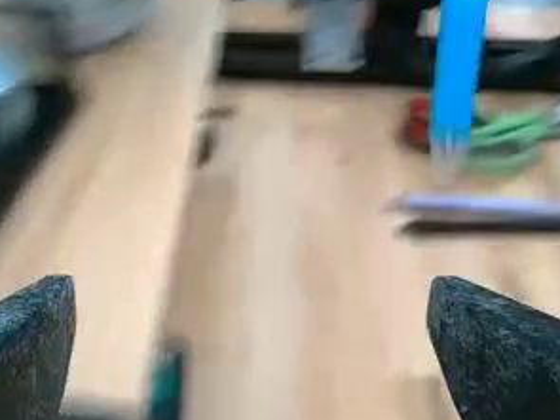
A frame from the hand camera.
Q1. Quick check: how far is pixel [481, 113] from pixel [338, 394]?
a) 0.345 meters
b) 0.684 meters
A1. a

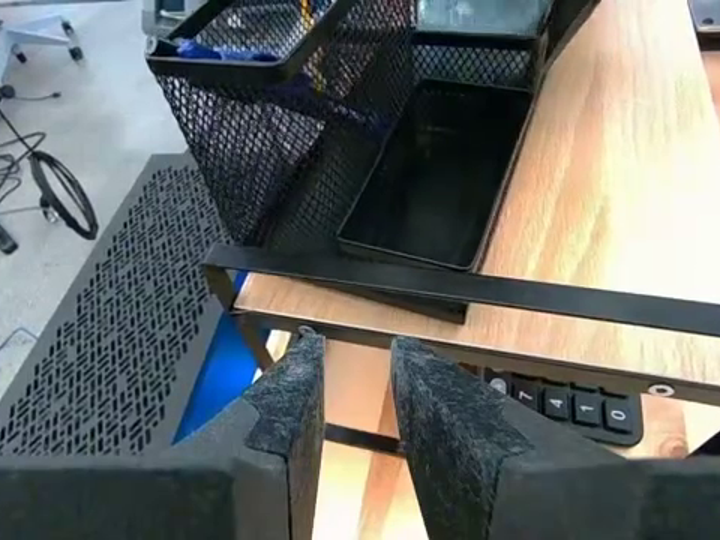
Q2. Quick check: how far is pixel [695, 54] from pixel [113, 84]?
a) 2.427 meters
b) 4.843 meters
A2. a

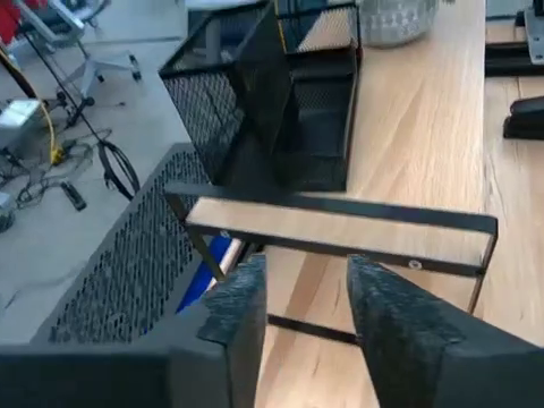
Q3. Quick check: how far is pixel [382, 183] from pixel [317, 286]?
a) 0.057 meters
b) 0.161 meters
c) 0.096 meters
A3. b

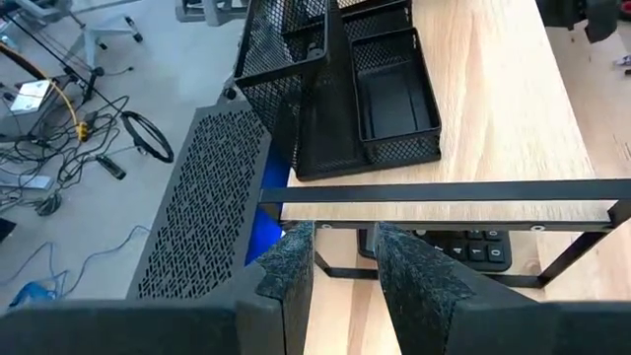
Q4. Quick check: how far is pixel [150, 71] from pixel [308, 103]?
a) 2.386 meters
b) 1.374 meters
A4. a

